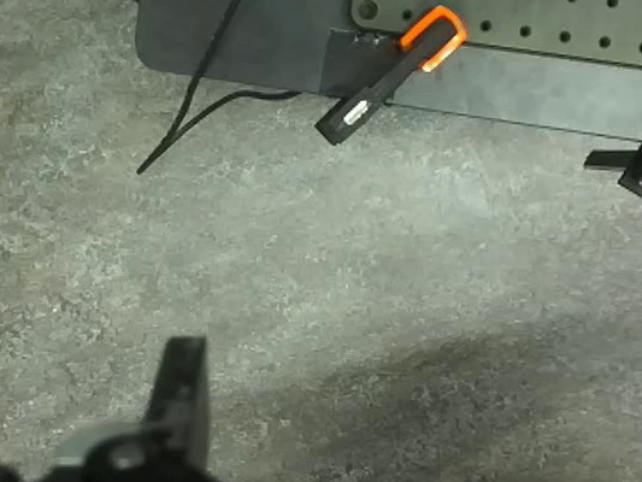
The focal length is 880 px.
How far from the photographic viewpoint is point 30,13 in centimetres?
137.4

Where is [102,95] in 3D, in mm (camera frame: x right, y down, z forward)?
(-347, -230, 1387)

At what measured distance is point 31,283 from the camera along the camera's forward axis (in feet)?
4.66

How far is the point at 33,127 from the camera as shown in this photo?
4.574 feet

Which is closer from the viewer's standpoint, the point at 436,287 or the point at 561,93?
the point at 561,93

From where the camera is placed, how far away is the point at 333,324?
4.616 feet

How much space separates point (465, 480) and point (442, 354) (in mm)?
207

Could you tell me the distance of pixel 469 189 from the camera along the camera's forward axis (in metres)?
1.38

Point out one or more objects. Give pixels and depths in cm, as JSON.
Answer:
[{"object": "black robot table", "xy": [255, 5], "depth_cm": 59.5}]

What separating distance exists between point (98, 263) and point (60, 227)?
0.08m

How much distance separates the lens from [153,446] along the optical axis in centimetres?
11.7

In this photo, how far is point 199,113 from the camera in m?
1.37

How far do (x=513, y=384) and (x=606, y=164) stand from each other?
71.0cm

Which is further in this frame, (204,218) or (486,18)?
(204,218)

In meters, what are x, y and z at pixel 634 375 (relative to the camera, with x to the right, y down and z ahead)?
(0.481, 0.208, 1.391)

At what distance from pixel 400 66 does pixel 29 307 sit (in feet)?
3.38

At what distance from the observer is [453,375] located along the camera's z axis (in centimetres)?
140.4
